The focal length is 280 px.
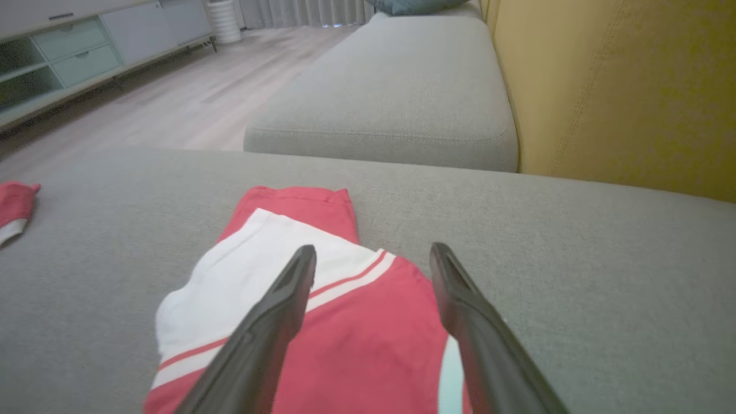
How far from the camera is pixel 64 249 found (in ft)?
0.94

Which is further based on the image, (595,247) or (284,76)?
(284,76)

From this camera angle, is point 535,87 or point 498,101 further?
point 498,101

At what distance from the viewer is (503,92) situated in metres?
0.61

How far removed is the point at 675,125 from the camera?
0.33m

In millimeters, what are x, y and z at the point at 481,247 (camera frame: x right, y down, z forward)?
(99, 15, 245)

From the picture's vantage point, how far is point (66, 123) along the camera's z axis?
5.398 ft

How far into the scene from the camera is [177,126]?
4.761ft

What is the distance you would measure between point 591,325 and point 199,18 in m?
3.35

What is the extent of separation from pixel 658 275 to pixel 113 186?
24.06 inches

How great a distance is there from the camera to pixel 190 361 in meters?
0.14

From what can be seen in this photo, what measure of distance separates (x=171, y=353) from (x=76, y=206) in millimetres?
347

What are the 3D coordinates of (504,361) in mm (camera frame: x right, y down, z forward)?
(30, 30, 62)

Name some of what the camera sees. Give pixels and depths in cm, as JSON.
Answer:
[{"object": "garment", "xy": [344, 321], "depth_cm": 15.3}]

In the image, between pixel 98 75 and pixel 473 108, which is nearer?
pixel 473 108

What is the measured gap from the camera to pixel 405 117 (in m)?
0.52

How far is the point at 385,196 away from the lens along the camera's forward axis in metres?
0.31

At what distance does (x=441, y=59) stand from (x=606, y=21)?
1.533 ft
